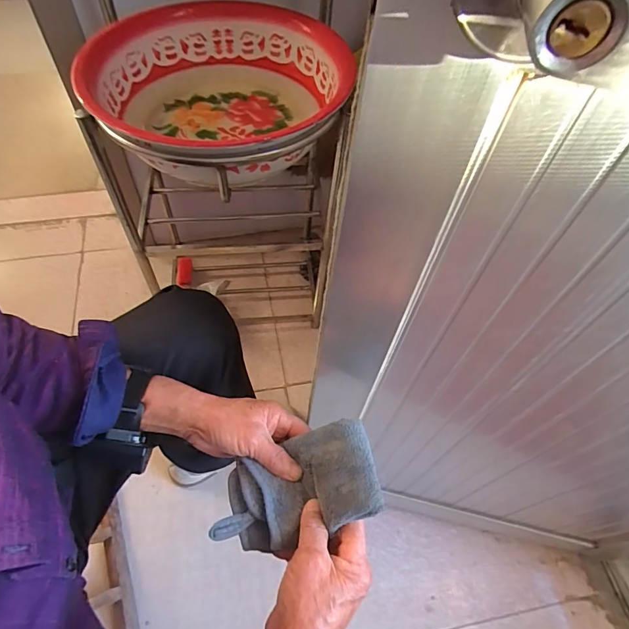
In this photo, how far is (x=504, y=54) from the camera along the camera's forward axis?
16.7 centimetres

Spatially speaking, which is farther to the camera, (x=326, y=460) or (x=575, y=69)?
(x=326, y=460)

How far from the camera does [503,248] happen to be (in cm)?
26.6

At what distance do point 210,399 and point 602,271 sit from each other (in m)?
0.358

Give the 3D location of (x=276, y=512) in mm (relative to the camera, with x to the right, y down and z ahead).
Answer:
(-36, 187, 395)

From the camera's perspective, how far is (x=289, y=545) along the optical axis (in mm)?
389

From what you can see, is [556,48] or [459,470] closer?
[556,48]

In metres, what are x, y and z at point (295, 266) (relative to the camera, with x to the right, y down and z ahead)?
(-0.057, -0.134, 1.169)

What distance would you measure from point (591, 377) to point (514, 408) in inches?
3.40

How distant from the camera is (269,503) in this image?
39.6 cm

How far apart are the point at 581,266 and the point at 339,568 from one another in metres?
0.298

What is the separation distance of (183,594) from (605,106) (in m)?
0.904

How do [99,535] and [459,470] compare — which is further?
[99,535]

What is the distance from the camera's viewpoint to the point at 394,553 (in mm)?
816

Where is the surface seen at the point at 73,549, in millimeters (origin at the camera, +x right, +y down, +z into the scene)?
(-211, 205, 356)

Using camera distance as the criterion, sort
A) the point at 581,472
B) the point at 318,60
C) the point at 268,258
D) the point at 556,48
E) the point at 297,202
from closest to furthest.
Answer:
the point at 556,48 → the point at 581,472 → the point at 318,60 → the point at 297,202 → the point at 268,258

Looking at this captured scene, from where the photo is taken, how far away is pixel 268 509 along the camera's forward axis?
0.392 m

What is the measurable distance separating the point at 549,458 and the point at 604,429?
0.341 feet

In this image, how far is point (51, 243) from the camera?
1169 millimetres

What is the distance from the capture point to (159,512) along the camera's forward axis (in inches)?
32.40

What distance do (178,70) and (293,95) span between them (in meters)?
0.211

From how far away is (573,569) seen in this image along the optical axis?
0.828m

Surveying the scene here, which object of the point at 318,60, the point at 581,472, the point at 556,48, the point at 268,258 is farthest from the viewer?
the point at 268,258
